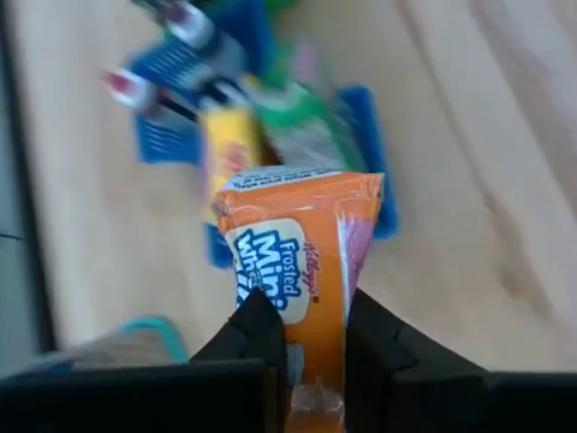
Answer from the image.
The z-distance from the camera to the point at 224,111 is 23.9 centimeters.
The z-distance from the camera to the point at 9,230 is 176.0 centimeters.
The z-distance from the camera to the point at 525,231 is 28.5 centimeters.
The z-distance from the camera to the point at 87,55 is 47.2 centimeters.
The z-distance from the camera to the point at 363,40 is 34.4 centimeters.
